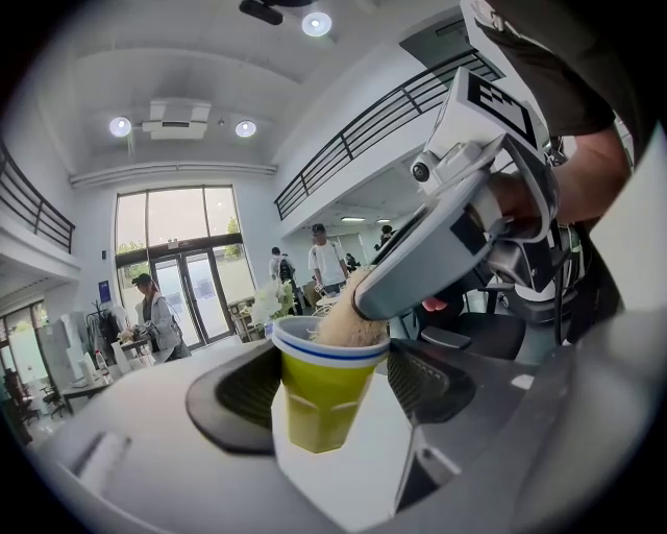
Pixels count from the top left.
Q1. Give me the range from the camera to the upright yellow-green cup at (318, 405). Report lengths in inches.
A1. The camera is 3.3 in from the upright yellow-green cup at (318, 405).

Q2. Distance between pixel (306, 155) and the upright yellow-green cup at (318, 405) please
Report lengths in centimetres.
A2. ~464.4 cm

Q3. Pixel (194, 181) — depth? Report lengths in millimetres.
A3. Approximately 3327 mm.

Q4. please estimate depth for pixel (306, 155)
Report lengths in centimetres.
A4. About 362.5 cm.

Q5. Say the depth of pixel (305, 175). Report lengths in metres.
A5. 3.778 m from the camera.

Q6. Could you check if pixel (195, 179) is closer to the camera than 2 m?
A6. no

